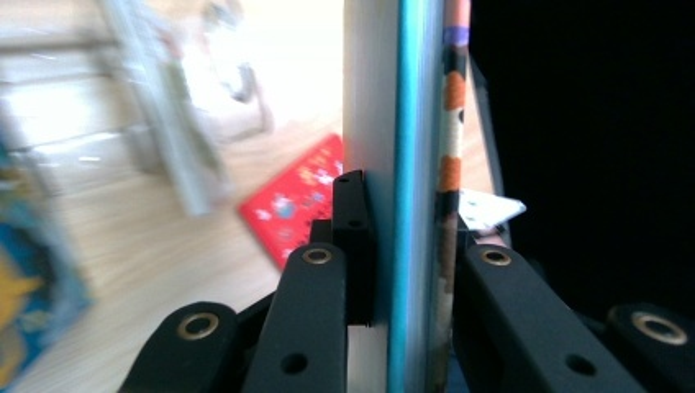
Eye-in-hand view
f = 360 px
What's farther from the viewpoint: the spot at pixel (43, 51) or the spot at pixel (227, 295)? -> The spot at pixel (227, 295).
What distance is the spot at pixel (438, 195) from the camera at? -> Around 6.3 cm.
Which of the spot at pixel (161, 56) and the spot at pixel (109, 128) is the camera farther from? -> The spot at pixel (109, 128).
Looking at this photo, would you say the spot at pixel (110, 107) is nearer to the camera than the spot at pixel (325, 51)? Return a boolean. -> True
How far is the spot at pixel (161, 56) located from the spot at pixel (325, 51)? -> Around 26.6 cm.
